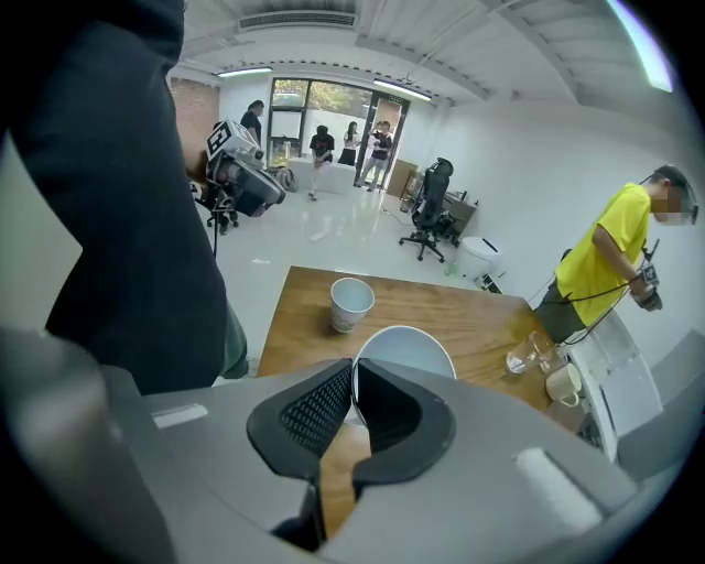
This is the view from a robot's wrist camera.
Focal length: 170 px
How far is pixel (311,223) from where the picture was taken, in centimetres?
222.8cm

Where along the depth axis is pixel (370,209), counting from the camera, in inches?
119.7in

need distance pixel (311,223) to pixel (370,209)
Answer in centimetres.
134.0cm

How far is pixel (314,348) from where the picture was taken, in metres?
0.278m

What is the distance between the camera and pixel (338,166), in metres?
3.024m

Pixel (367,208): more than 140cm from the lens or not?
yes

